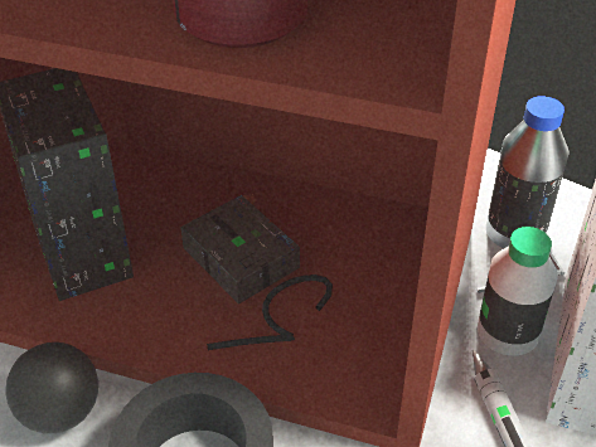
How far away does the point at (250,209) sit from the point where this was shot?
=> 0.772 m
How much distance separates the camera from the box at (241,248)?
=> 0.738 m
Range to the ball at (52,388)?
=> 0.621 m
